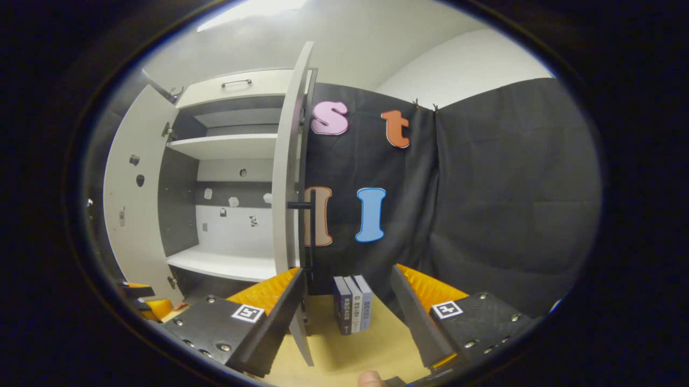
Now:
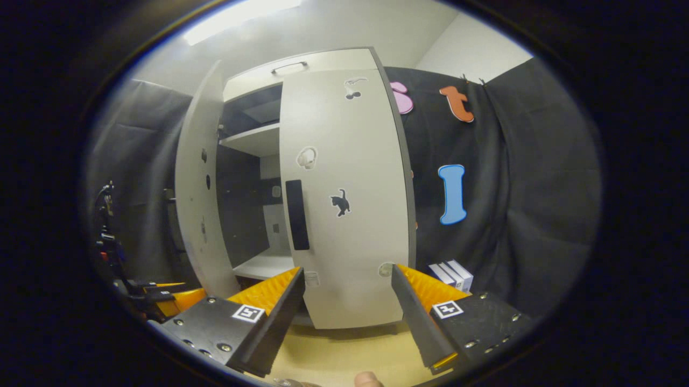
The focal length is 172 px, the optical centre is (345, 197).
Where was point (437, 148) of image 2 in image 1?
[361, 170]
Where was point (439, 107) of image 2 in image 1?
[375, 131]
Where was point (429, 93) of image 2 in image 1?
[370, 116]
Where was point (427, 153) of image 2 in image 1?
[349, 174]
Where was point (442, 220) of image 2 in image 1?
[357, 238]
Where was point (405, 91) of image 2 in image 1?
[344, 112]
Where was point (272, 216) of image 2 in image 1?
[202, 216]
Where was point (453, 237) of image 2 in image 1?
[368, 254]
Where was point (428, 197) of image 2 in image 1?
[343, 216]
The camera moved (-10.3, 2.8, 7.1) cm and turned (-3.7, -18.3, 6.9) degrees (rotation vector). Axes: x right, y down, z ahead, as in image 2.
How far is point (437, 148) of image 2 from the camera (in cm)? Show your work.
In image 1: (361, 170)
Lens distortion: too large to triangulate
Depth by eye ≈ 63.9 cm
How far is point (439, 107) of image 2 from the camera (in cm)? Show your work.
In image 1: (375, 131)
Lens distortion: too large to triangulate
Depth by eye ≈ 61.9 cm
